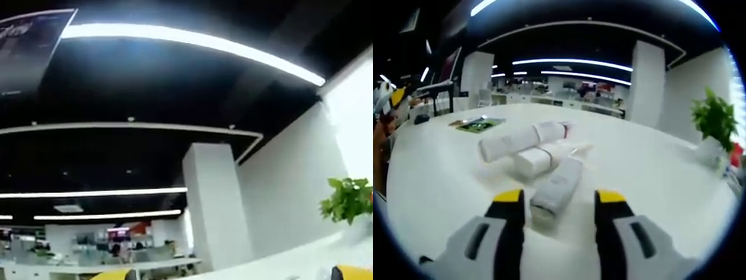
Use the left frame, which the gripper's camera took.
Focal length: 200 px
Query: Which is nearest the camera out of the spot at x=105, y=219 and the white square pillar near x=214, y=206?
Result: the white square pillar near x=214, y=206
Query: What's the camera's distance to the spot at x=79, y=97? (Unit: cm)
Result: 246 cm
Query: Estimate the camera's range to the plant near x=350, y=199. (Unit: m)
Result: 0.74 m
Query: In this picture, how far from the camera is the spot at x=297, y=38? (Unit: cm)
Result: 190 cm
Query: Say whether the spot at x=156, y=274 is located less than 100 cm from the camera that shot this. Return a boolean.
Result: false
